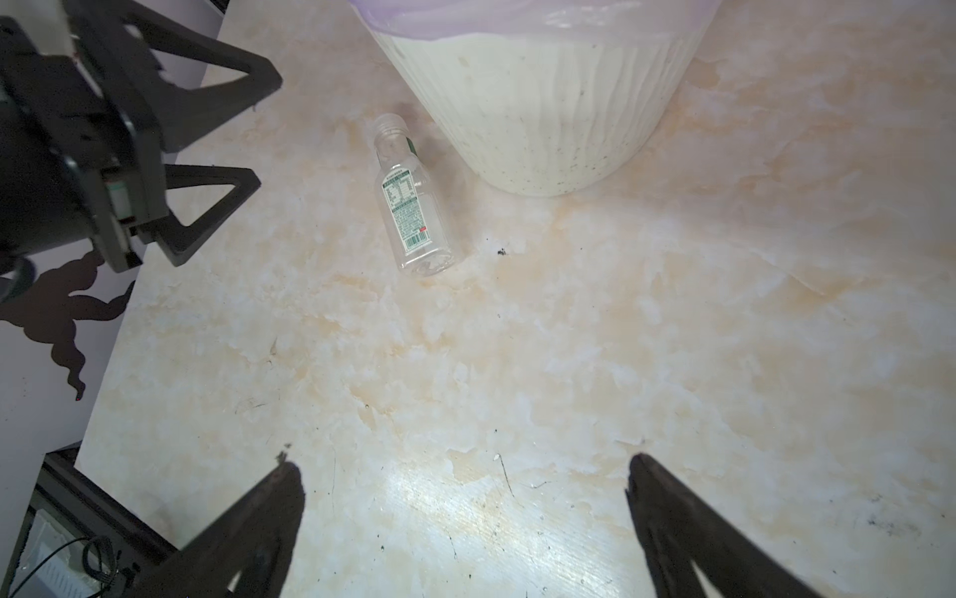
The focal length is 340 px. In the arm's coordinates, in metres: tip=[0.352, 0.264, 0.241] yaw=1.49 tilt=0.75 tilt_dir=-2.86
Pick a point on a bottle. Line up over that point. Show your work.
Bottle: pixel (410, 208)
Going straight down, the gripper lands at: (538, 400)
Gap right in the picture: about -0.100 m
Gap up in the picture: about 0.159 m
Picture right, in the arm's axes = (cos(yaw), sin(yaw)) = (cos(1.49), sin(1.49)) = (0.081, 0.997)
Picture up, in the arm's axes = (-sin(yaw), cos(yaw)) = (-0.997, 0.081)
Move = gap right * picture right + gap up * picture up = -0.100 * (0.081, 0.997) + 0.159 * (-0.997, 0.081) = (-0.167, -0.087) m
Target = tip + move = (0.352, 0.264) + (-0.167, -0.087) = (0.185, 0.177) m
Distance to move = sqrt((-0.167)^2 + (-0.087)^2) = 0.188 m
Lined up before moving (within 0.02 m)? 0.188 >= 0.02, so no
